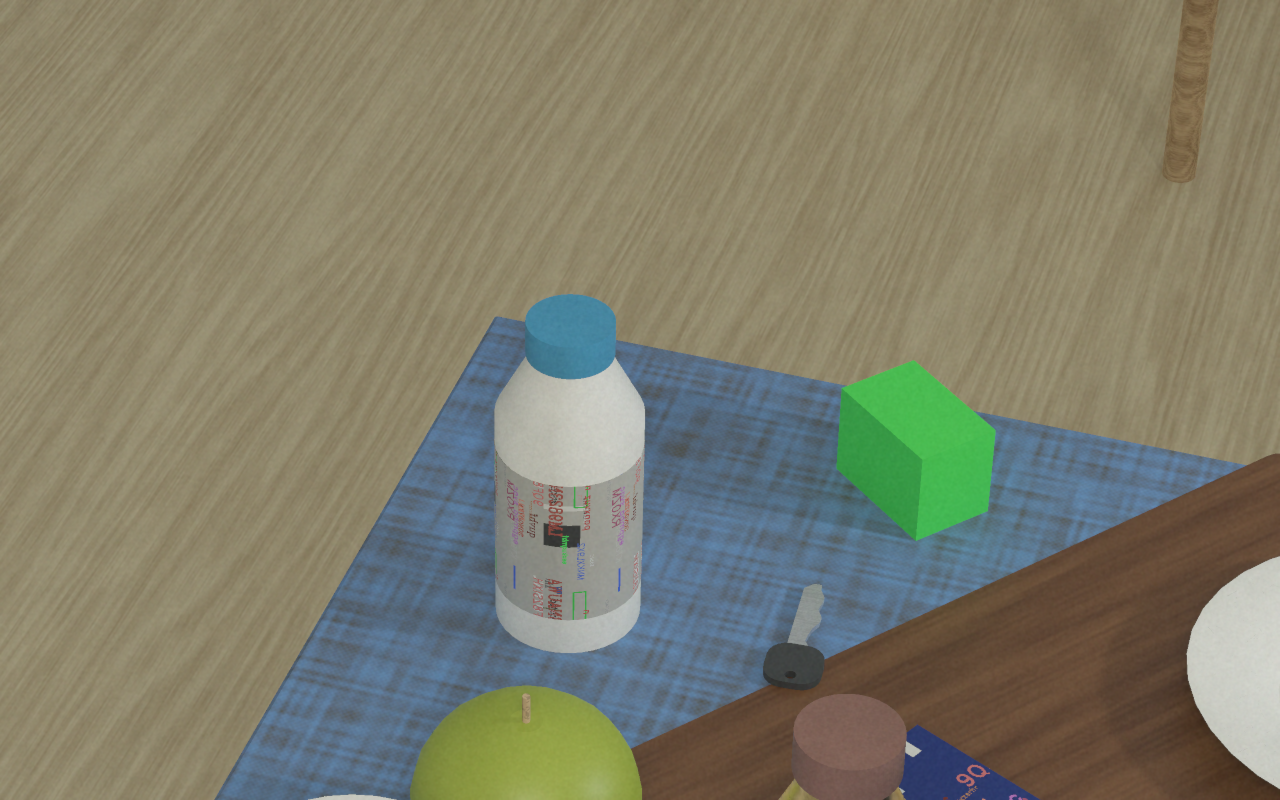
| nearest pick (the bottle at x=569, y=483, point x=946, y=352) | the bottle at x=569, y=483 |
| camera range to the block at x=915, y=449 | 4 ft |
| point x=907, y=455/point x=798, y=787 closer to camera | point x=798, y=787 |
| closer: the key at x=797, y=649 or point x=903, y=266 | the key at x=797, y=649 |
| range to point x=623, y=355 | 5 ft |
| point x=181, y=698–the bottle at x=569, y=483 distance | 4 ft |
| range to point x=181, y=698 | 8 ft |
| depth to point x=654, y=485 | 4 ft |
